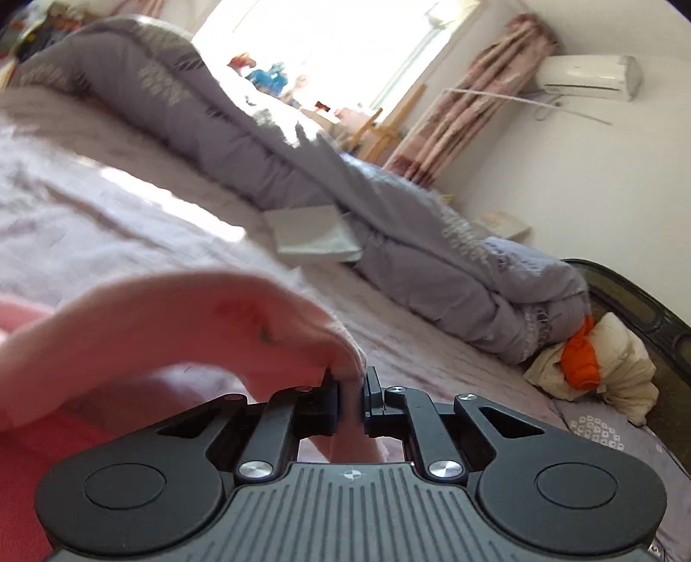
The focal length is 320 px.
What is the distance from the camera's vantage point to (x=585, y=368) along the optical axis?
725 millimetres

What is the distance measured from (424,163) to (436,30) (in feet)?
5.035

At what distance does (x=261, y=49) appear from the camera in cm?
200.2

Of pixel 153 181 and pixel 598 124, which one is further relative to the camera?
pixel 598 124

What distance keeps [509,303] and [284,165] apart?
24.42 inches

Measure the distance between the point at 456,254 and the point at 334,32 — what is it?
8.331ft

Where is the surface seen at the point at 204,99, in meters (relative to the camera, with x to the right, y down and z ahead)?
(-0.282, -0.377, 0.484)

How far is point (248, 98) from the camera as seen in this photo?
1.711 ft

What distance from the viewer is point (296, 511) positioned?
47 millimetres

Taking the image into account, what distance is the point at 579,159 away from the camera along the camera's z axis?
4.409ft

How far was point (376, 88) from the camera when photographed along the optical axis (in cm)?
232.5

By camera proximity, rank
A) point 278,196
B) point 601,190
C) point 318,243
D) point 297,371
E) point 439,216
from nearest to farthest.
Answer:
point 297,371
point 318,243
point 278,196
point 439,216
point 601,190

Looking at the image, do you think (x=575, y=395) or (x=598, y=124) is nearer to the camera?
(x=575, y=395)

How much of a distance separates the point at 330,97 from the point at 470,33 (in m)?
1.250

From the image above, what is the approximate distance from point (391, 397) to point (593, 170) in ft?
6.047

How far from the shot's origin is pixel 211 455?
0.061 meters

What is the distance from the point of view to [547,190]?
1.498 m

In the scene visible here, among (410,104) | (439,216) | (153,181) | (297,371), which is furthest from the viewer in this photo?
(410,104)

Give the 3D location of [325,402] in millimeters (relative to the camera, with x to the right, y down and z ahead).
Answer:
(-7, 30, 88)

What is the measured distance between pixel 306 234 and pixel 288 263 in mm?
77

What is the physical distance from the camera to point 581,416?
66.1cm

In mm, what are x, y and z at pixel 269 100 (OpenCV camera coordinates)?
(-173, -412, 570)
